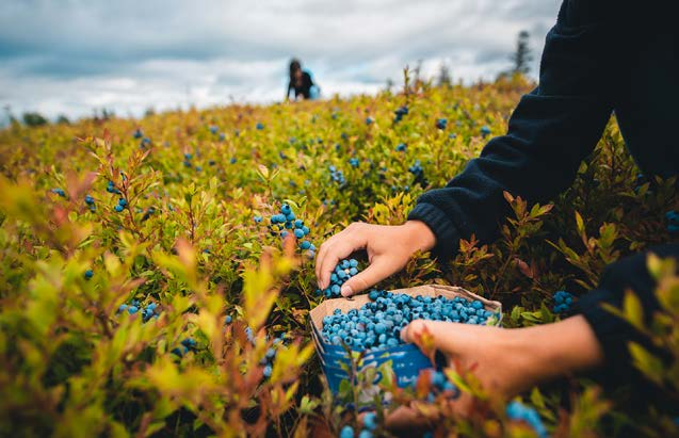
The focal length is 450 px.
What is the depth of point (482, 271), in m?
0.568
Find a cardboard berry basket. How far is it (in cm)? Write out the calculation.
Location: (376, 357)
Edges: (319, 355), (500, 304)
Apparent size = √((500 - 319)² + (355 - 304)²) = 188 px
Actual size ≈ 16.5 cm
Distance = focal length × actual size / apparent size = 450 × 16.5 / 188 = 39.5 cm
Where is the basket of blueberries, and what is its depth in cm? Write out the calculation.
Location: (385, 327)
Edges: (317, 346), (498, 302)
Apparent size = √((498 - 317)² + (346 - 302)²) = 186 px
Actual size ≈ 19.0 cm
Distance = focal length × actual size / apparent size = 450 × 19.0 / 186 = 46.0 cm
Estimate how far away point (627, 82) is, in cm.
51.3
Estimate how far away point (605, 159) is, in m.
0.602
